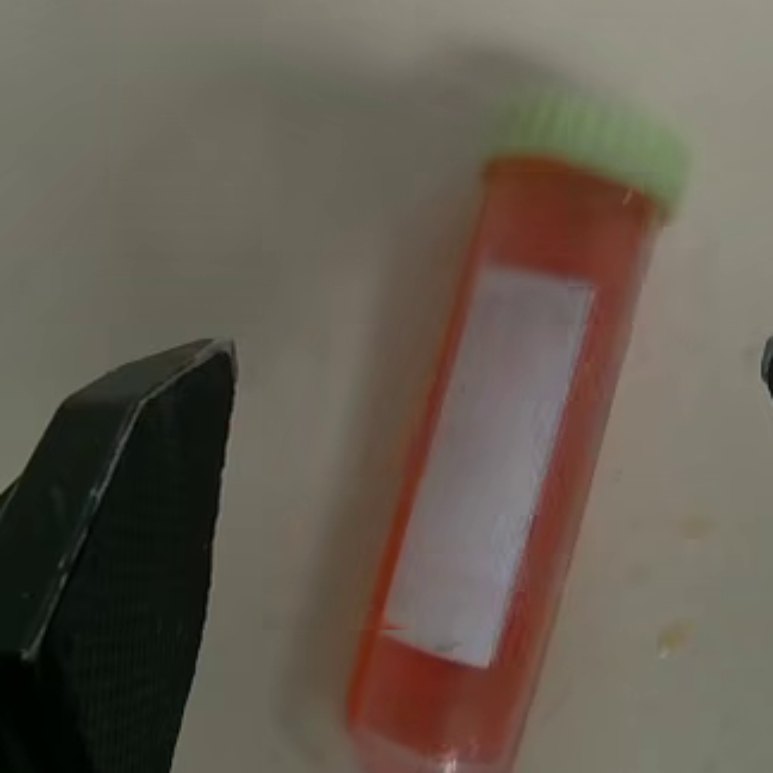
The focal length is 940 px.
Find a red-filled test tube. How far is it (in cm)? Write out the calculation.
Pixel: (588, 177)
Edges: (413, 439), (587, 490)
Size in the image = sqrt((587 - 413)^2 + (490 - 439)^2) = 181 px
Actual size ≈ 3.0 cm
Depth = focal length * actual size / size in the image = 940 * 3.0 / 181 = 15.6 cm
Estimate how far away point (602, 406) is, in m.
0.16
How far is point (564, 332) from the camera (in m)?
0.15
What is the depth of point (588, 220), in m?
0.15
